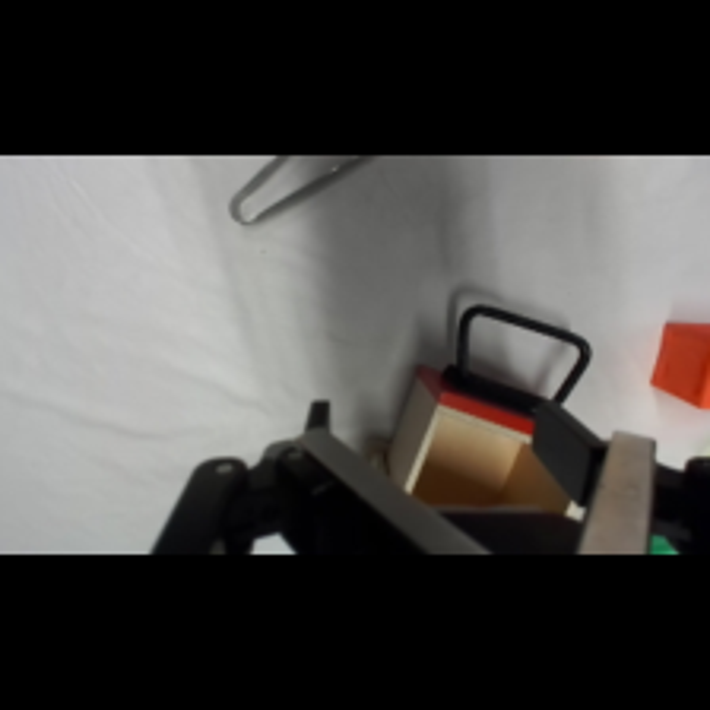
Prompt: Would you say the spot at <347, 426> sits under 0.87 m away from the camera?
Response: Yes

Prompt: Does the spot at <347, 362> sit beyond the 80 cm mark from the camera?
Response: No

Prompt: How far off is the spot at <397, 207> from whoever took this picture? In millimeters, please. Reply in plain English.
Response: The camera sees the spot at <397, 207> at a depth of 299 mm.

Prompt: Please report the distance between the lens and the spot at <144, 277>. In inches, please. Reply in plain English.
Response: From the lens, the spot at <144, 277> is about 12.5 in away.

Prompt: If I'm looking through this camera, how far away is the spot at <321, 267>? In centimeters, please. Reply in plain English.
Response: The distance from the camera to the spot at <321, 267> is 31.3 cm.

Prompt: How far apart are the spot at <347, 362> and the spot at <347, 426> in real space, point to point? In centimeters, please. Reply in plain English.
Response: The estimated distance from the spot at <347, 426> to the spot at <347, 362> is 6.0 cm.

